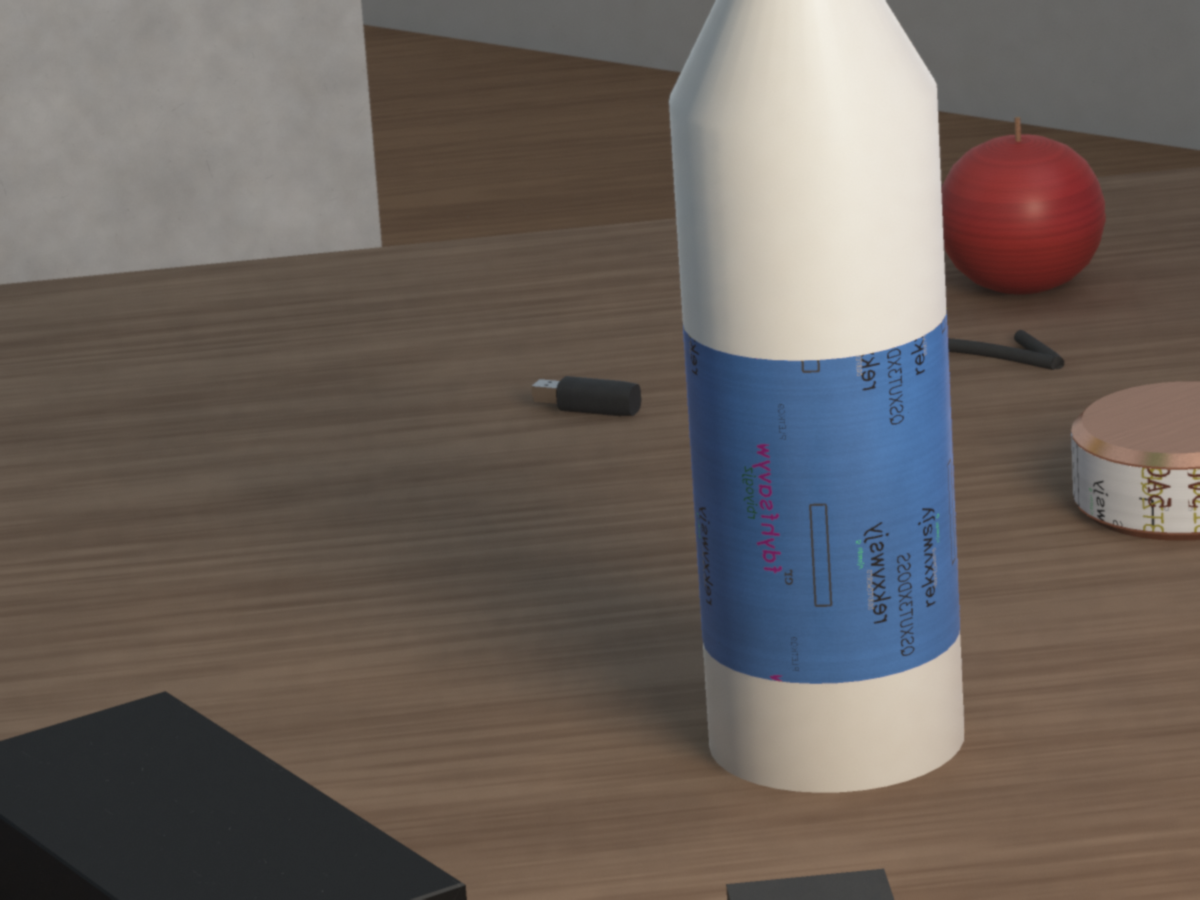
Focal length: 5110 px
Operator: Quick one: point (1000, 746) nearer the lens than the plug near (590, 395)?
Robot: yes
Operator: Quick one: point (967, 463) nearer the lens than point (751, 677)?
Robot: no
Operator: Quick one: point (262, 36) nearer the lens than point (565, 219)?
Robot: yes
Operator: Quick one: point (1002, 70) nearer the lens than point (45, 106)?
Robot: no
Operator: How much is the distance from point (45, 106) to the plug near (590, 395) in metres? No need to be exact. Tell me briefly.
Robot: 1.3 metres or so.
